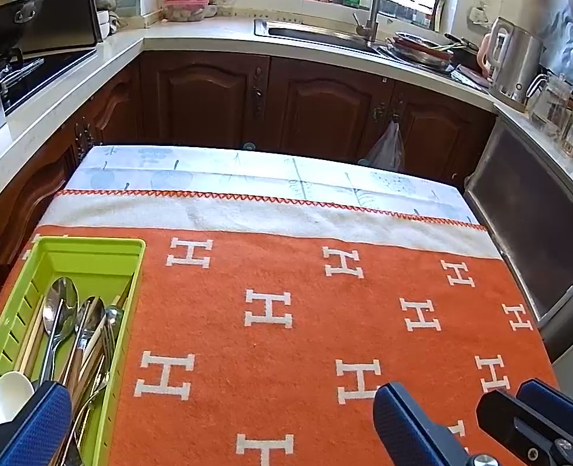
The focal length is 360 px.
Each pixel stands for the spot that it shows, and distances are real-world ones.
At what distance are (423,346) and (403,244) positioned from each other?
0.519 ft

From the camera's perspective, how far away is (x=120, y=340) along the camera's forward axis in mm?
242

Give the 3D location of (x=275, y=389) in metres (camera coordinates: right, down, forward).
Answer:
(-0.007, 0.132, 0.286)

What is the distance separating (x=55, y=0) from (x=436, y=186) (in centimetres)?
96.4

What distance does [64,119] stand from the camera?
0.47 metres

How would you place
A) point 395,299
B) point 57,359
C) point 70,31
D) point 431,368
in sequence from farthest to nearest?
1. point 70,31
2. point 395,299
3. point 431,368
4. point 57,359

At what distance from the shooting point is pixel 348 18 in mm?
1297

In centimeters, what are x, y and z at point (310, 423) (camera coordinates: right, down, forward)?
(2.5, 15.4, 26.8)

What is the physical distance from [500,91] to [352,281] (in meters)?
1.10

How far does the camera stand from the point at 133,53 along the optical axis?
0.77 metres

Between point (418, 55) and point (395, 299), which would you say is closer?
point (395, 299)

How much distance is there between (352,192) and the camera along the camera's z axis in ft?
1.81

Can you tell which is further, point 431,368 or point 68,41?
point 68,41

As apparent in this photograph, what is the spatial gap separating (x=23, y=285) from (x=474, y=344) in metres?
0.48

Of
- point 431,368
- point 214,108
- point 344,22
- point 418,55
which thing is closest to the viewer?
point 431,368

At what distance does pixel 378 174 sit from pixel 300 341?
381 mm

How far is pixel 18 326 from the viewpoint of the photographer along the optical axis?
9.78 inches

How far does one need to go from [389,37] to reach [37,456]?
5.363 ft

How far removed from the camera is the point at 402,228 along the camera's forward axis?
497 mm

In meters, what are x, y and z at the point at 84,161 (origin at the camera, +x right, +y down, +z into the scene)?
(-0.314, -0.124, 0.504)

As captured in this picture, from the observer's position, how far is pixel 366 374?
1.028 ft

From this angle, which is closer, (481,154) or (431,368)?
(431,368)

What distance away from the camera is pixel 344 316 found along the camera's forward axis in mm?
360
